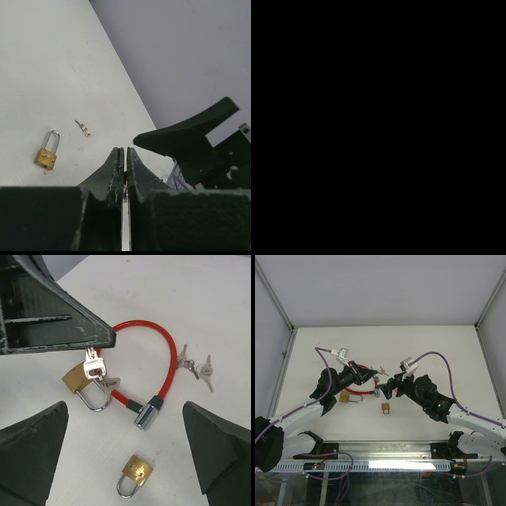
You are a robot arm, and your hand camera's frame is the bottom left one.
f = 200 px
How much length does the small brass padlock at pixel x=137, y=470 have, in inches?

Roughly 2 inches.

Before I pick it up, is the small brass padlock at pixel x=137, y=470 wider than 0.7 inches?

yes

